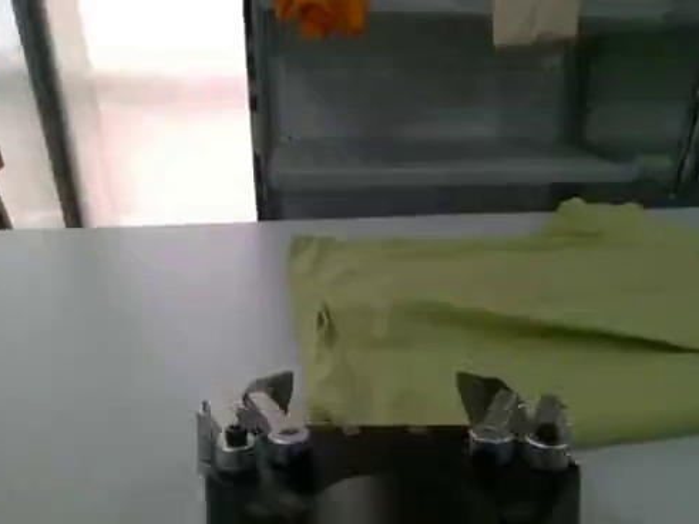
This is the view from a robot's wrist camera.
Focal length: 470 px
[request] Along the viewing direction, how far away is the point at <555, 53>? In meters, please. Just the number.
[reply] 1.39
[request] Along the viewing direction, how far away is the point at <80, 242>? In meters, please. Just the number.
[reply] 0.47
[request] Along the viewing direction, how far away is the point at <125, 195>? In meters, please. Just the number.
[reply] 1.61
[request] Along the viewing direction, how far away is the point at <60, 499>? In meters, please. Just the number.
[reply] 0.19
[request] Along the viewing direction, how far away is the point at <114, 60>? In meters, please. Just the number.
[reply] 1.46
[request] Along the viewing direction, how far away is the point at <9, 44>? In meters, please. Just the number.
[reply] 1.43
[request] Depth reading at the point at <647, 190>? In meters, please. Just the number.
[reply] 1.15
